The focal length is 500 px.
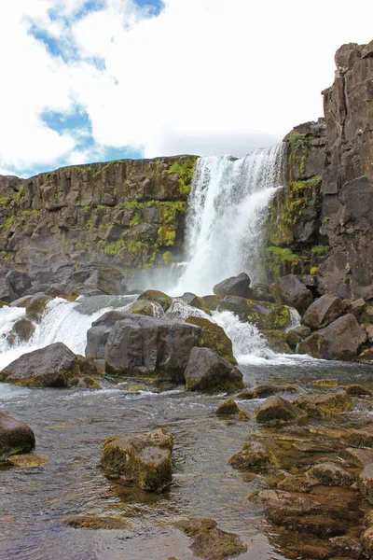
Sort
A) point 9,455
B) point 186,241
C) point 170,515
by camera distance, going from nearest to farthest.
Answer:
1. point 170,515
2. point 9,455
3. point 186,241

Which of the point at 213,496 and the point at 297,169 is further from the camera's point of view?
the point at 297,169

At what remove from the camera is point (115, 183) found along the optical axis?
45281 mm

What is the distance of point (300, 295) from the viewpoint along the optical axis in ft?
80.5

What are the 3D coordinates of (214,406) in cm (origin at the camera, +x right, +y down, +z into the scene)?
(62, 286, 1123)

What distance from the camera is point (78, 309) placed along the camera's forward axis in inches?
846

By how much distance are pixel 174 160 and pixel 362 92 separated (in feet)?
65.0

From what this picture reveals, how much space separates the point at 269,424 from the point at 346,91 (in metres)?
21.4

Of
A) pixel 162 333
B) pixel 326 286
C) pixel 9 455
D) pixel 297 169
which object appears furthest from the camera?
pixel 297 169

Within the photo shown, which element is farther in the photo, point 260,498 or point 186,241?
point 186,241

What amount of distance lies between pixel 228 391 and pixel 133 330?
11.7ft

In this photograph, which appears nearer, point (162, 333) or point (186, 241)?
point (162, 333)

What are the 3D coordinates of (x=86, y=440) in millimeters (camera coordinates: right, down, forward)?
(-1769, 2822, 8750)

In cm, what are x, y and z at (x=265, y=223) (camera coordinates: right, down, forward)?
(516, -369, 3247)

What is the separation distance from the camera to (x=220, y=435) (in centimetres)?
898

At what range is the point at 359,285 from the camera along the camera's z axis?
79.2 feet

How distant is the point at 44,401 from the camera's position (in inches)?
466

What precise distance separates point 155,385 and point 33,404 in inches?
138

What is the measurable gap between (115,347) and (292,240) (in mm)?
18462

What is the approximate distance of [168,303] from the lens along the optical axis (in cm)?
2070

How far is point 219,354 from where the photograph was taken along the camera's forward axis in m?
16.3

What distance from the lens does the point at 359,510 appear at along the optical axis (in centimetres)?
575

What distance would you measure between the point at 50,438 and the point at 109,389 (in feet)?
14.3
